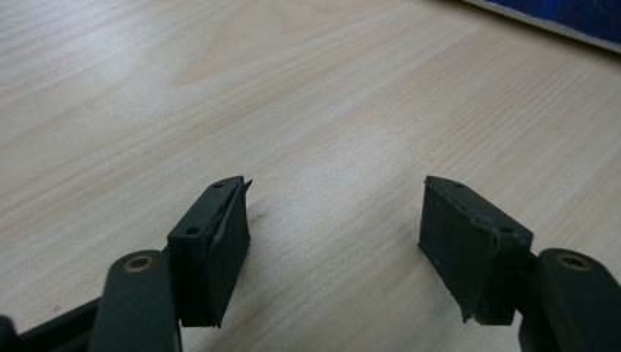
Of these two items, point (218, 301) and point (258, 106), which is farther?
point (258, 106)

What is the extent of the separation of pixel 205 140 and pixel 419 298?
96mm

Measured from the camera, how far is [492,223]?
0.068 m

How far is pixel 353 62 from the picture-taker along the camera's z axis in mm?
146

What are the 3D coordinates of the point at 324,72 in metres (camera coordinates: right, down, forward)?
(0.006, -0.046, 0.142)

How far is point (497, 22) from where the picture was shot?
16.4cm

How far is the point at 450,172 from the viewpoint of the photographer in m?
0.124

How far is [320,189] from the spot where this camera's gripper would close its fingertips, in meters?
0.008

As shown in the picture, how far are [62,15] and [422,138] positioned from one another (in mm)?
174

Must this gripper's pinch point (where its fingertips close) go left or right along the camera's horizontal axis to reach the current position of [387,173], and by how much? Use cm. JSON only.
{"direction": "right", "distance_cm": 2.0}

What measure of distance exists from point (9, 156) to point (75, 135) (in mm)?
22

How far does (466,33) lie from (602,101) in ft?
0.224

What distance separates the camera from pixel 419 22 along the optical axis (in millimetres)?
160

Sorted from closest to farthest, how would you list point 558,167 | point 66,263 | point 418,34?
point 66,263 < point 558,167 < point 418,34

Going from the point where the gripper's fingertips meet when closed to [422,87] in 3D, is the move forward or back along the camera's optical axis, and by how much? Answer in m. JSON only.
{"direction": "forward", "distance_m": 0.028}

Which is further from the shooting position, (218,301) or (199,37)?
(199,37)

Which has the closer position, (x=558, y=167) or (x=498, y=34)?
(x=558, y=167)

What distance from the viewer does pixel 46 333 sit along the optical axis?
54 millimetres

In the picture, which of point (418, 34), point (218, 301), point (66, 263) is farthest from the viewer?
point (418, 34)

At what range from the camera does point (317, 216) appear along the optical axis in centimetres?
11.3

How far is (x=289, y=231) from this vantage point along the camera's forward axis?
0.362 feet

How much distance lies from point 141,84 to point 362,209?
0.105 meters

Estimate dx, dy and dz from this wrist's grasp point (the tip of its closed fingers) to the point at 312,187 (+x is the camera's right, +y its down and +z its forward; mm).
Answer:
(-9, -4, 4)

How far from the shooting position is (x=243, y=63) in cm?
14.2

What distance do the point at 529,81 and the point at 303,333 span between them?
14.8 cm

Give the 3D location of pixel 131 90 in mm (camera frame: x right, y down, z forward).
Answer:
(-75, -36, 132)

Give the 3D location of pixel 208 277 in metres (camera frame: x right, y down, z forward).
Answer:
(-0.020, 0.020, 0.064)
